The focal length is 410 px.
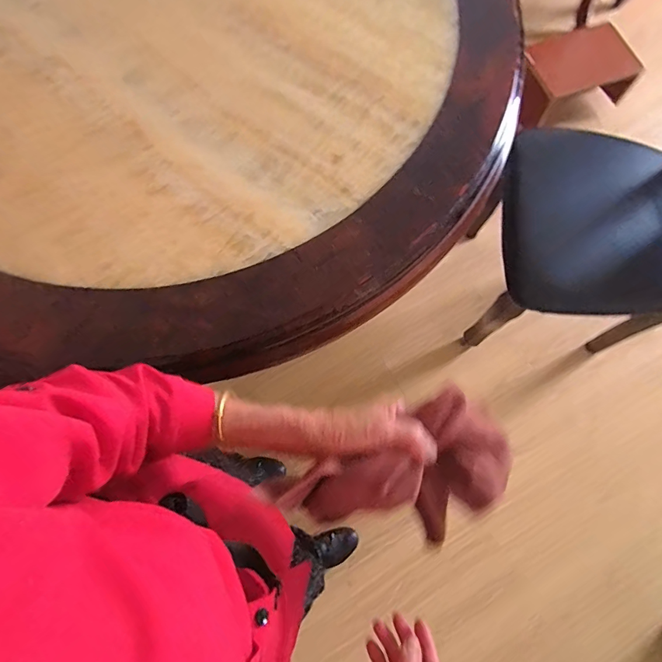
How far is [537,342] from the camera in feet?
4.235

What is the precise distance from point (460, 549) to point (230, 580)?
1.039 m

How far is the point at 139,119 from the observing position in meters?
0.693

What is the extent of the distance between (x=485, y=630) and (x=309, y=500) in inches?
40.19

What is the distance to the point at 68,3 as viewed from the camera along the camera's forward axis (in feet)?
2.525

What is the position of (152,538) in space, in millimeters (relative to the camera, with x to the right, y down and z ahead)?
(-119, 138, 274)

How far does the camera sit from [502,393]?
4.217ft

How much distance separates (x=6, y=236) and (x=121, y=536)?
0.601 metres

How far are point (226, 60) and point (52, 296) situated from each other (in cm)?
50.0

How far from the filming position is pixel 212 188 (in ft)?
2.147

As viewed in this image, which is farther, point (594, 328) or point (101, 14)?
point (594, 328)

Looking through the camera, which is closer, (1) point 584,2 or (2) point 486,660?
(2) point 486,660

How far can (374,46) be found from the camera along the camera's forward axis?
74.3 cm

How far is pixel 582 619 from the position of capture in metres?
1.093

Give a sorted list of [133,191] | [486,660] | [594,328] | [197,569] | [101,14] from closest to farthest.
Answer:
1. [197,569]
2. [133,191]
3. [101,14]
4. [486,660]
5. [594,328]

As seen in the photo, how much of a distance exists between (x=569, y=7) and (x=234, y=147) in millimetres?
1842

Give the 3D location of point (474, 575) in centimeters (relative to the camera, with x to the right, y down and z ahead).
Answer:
(38.9, 66.2, 111.5)

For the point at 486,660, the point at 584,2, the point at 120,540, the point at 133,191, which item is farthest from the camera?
the point at 584,2

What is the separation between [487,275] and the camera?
4.695ft

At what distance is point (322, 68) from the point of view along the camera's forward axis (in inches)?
28.45

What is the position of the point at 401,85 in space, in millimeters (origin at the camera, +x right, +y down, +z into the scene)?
(123, -425, 713)

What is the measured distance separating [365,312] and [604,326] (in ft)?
3.107
